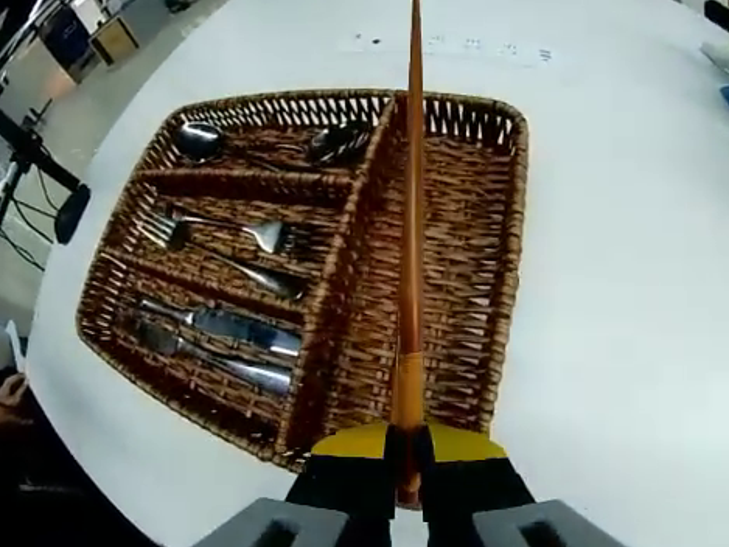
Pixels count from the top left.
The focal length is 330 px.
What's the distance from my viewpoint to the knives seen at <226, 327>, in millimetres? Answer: 227 millimetres
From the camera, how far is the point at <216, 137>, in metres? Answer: 0.286 metres
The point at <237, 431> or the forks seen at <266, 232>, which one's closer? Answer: the point at <237, 431>
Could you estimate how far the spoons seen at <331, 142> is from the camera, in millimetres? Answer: 249 millimetres
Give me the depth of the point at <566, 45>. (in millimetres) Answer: 279 millimetres
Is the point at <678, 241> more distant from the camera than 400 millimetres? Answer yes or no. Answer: no
